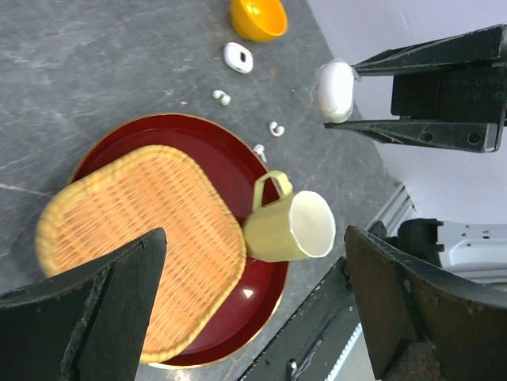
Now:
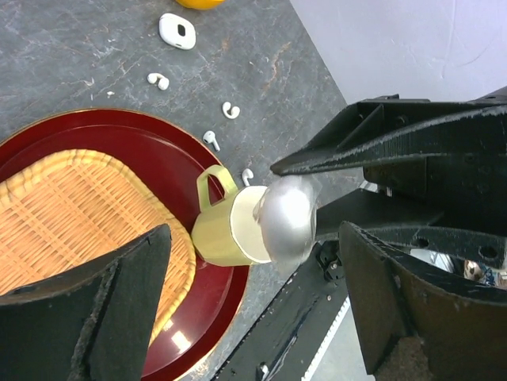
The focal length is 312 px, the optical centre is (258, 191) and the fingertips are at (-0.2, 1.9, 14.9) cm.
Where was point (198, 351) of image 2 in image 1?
[242, 336]
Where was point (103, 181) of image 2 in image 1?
[178, 174]
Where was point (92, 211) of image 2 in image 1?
[167, 199]
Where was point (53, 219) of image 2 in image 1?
[139, 201]
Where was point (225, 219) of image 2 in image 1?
[283, 216]
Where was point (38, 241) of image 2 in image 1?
[127, 218]
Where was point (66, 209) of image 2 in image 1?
[149, 194]
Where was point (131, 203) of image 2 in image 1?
[197, 197]
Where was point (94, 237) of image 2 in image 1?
[167, 222]
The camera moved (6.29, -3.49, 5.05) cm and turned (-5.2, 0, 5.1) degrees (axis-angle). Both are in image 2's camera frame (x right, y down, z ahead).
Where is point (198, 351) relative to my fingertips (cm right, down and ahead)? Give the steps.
In image 1: (242, 336)
Lens distortion: small
Corrected for the turn = (242, 336) rotated by (5.2, 0, -5.1) degrees = (254, 304)
Shift in x = 254 − 198 = 56 px
Pixels from centre = 254 − 258 = -4 px
Depth = (focal length × move right − pixels from centre × move ahead) ÷ shift = (312 × 6.29 − (-4) × 5.05) ÷ 56 = (1962.48 − (-20.2)) ÷ 56 = 1982.68 ÷ 56 = 35.4 cm
Right of the camera = (x − centre x) × depth ÷ focal length = (198 − 258) × 35.4 ÷ 312 = -6.8 cm
Down from the camera = (y − centre y) × depth ÷ focal length = (351 − 191) × 35.4 ÷ 312 = 18.2 cm
From the fingertips = (right, down, depth) − fingertips = (-6.8, 18.2, 35.4) − (-0.2, 1.9, 14.9) = (-6.6, 16.3, 20.5) cm
Between the fingers? no
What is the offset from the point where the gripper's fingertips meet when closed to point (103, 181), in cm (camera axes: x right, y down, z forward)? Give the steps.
In image 1: (178, 174)
Lens distortion: small
Corrected for the turn = (178, 174) rotated by (5.2, 0, -5.1) degrees = (175, 153)
Shift in x = 175 − 103 = 72 px
Pixels from centre = 175 − 258 = -83 px
Depth = (focal length × move right − pixels from centre × move ahead) ÷ shift = (312 × 6.29 − (-83) × 5.05) ÷ 72 = (1962.48 − (-419.15)) ÷ 72 = 2381.63 ÷ 72 = 33.1 cm
Right of the camera ≈ -16.6 cm
Down from the camera ≈ -1.1 cm
From the fingertips = (right, down, depth) − fingertips = (-16.6, -1.1, 33.1) − (-0.2, 1.9, 14.9) = (-16.4, -3.0, 18.2) cm
Between the fingers? no
